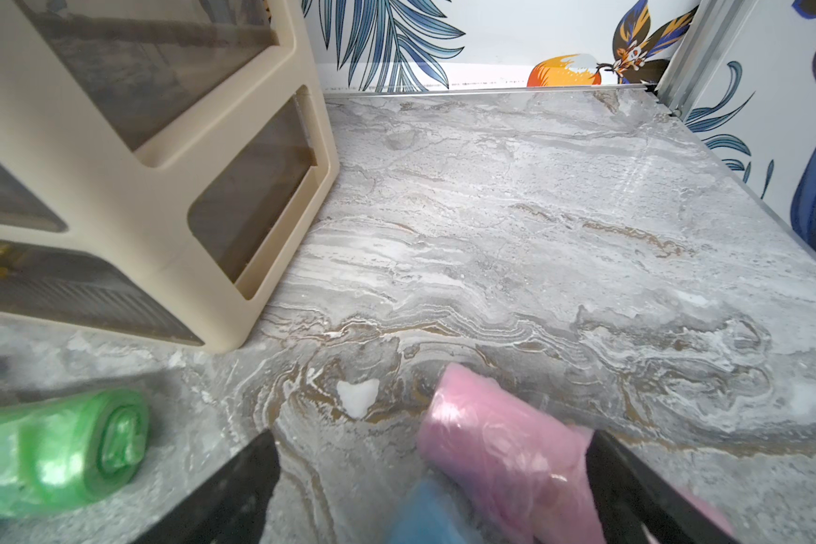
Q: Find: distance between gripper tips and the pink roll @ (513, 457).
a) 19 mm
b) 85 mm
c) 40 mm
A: c
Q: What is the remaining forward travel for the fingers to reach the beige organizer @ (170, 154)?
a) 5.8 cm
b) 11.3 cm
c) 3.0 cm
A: a
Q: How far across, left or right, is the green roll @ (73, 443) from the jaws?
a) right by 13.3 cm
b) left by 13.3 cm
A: b
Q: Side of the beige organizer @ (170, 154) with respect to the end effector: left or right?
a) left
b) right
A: a
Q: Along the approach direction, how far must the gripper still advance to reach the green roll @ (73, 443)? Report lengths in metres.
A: 0.013 m
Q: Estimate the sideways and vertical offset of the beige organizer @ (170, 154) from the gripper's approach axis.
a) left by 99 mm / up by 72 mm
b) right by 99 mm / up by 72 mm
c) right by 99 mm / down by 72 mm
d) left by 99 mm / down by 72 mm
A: a
